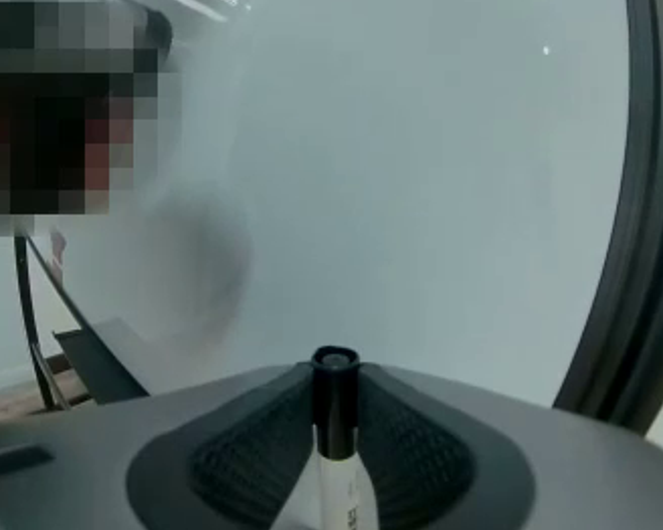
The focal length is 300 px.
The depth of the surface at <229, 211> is 0.183 meters.
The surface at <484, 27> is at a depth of 0.094 meters.
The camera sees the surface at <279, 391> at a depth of 0.093 meters.
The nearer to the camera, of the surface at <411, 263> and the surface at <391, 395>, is the surface at <391, 395>.
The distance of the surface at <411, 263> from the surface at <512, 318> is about 0.048 meters.
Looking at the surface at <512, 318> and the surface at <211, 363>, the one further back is the surface at <211, 363>.
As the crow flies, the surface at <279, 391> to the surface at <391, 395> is 0.033 meters.
